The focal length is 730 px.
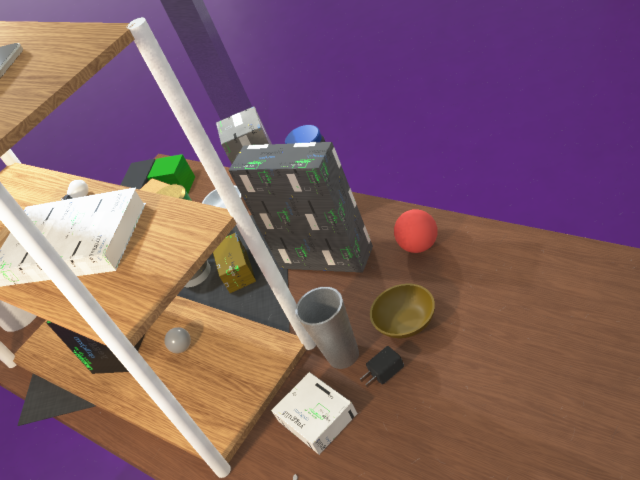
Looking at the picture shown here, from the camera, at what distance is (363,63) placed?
120.31 inches

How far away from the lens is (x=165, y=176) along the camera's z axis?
1.421 meters

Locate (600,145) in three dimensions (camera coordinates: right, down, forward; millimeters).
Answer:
(865, -291, 2246)

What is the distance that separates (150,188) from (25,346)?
1.165 ft

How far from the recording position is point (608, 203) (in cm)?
206.9

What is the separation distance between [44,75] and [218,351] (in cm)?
52.8

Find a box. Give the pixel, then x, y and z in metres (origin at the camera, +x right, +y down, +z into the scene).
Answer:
(314,412), at (-0.007, 0.225, 0.949)

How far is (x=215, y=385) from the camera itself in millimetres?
1057

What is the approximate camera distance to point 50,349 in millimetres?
1233

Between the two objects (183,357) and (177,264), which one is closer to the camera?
(177,264)

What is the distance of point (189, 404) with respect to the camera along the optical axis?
3.438ft

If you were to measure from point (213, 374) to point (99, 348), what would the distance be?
18.0 cm

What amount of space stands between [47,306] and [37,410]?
0.354 m

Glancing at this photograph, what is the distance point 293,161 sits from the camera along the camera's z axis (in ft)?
3.371

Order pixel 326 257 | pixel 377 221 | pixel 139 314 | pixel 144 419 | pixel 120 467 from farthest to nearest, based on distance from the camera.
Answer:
pixel 120 467 → pixel 377 221 → pixel 326 257 → pixel 144 419 → pixel 139 314

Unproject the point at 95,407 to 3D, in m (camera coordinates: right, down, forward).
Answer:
(-0.346, 0.258, 1.123)

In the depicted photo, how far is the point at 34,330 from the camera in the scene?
1.306 metres

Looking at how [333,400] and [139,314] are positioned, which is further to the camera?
[333,400]
